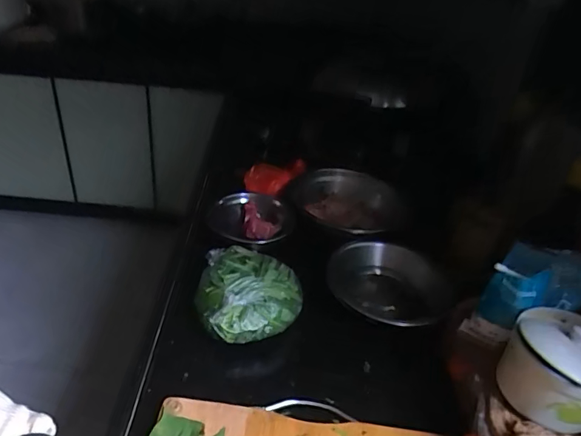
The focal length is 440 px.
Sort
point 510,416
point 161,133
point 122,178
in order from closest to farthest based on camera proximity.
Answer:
point 510,416 → point 161,133 → point 122,178

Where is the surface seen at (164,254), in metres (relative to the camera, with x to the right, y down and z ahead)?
(-0.561, 0.164, 1.900)

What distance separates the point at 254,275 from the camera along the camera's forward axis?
1.932 ft

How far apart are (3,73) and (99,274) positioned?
931 millimetres

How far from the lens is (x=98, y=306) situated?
6.479ft

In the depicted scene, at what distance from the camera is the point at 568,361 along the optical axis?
41.0 cm

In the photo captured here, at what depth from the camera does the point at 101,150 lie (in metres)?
1.81

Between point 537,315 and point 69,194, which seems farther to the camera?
point 69,194

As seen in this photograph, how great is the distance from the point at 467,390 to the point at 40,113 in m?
1.85

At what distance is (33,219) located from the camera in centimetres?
199.5

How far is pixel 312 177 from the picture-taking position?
87.4 centimetres

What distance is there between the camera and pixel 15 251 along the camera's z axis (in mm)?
1986

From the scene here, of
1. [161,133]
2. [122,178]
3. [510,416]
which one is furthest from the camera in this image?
[122,178]

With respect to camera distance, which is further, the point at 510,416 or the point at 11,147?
the point at 11,147

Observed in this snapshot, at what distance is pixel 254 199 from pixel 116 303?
144.7cm

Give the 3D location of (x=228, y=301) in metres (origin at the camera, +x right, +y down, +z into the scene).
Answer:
(-0.079, 0.106, 0.550)

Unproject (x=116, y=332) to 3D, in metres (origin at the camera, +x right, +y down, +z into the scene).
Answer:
(-0.808, 0.531, 1.958)

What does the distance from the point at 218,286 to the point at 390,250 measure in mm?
304

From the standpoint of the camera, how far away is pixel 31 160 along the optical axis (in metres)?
1.84

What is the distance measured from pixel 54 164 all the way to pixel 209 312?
1639 mm

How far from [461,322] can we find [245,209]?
0.40m

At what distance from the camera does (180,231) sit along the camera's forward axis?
1883 millimetres

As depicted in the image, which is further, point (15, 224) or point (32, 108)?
point (15, 224)
